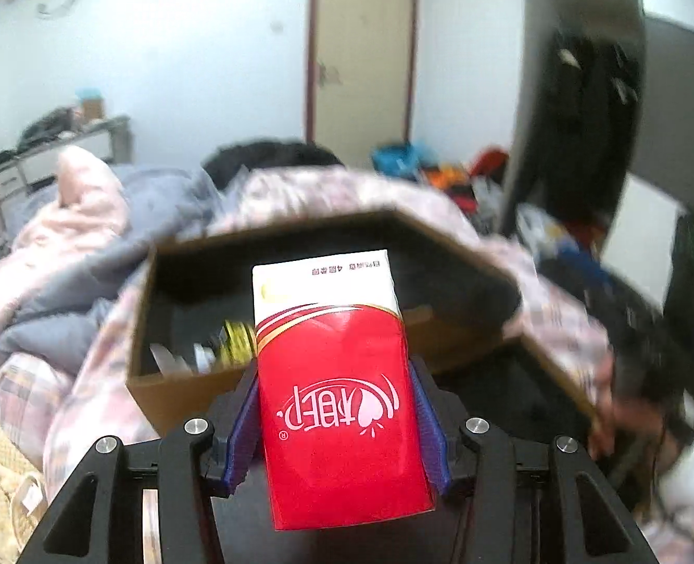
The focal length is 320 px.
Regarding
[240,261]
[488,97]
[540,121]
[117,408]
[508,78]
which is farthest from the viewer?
[488,97]

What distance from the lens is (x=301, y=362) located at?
105mm

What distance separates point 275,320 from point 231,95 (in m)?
2.142

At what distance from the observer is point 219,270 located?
0.365 m

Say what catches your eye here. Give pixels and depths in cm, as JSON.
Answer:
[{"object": "grey duvet", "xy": [73, 302], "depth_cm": 29.5}, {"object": "open cardboard box", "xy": [187, 391], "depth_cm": 16.7}]

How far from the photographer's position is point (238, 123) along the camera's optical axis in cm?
185.3

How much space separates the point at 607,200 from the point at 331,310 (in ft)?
4.903

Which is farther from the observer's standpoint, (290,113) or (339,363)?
(290,113)

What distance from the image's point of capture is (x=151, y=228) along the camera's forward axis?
0.432 m

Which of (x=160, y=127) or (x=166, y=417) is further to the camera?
(x=160, y=127)

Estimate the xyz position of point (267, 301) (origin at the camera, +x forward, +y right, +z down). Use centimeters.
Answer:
(11.6, -2.9, 0.7)

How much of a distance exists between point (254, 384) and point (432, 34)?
8.698 ft

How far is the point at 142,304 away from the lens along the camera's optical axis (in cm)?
22.6

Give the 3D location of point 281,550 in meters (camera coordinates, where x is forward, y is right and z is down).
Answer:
(0.137, -0.037, 0.159)

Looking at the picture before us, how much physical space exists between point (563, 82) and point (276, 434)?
54.42 inches

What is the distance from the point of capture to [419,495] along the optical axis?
0.086m

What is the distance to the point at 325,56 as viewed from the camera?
182.1 centimetres

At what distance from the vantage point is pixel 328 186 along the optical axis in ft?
2.766
